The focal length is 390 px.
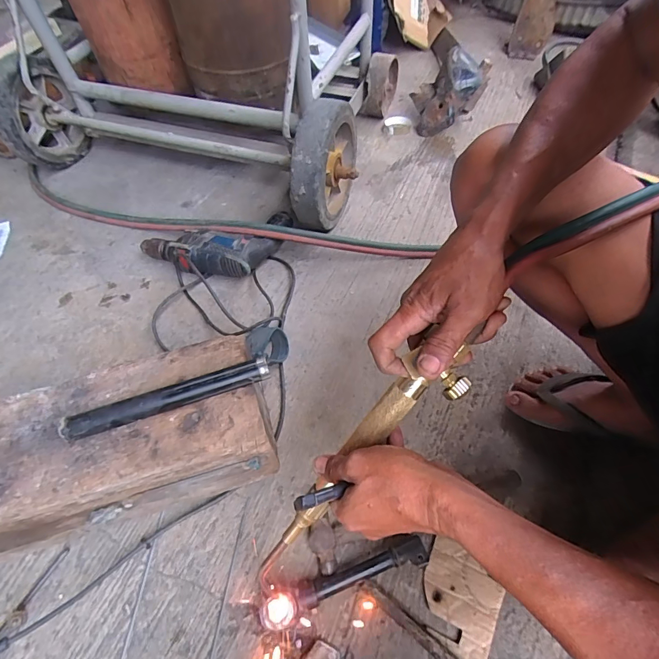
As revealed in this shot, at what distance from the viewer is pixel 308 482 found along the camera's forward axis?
0.566m

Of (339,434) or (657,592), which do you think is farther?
(339,434)

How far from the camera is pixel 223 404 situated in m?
0.461

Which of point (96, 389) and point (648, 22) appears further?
point (96, 389)

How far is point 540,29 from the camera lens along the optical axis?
1280 millimetres

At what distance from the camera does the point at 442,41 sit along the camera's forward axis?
1356mm

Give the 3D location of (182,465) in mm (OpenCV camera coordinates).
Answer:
(-164, 153, 440)

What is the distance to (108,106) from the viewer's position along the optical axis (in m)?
0.985

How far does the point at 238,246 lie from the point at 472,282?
0.529m

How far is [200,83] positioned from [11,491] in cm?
82.9

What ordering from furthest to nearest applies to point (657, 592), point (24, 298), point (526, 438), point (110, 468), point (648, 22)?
point (24, 298) > point (526, 438) > point (110, 468) > point (648, 22) > point (657, 592)

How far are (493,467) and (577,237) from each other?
0.347 meters

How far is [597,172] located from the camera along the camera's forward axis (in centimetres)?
38.6

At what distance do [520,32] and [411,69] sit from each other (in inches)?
15.77

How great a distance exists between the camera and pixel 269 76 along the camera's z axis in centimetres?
82.8

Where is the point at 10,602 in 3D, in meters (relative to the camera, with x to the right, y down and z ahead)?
(-0.408, 0.348, 0.503)

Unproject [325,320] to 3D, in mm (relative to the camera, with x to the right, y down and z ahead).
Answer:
(-7, -16, 722)

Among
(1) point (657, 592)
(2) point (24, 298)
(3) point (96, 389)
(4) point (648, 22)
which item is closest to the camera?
(1) point (657, 592)

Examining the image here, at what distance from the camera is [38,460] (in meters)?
0.441

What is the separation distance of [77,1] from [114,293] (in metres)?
0.591

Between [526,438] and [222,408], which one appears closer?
[222,408]

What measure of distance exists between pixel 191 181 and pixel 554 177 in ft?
2.828

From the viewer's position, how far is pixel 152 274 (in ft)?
2.641
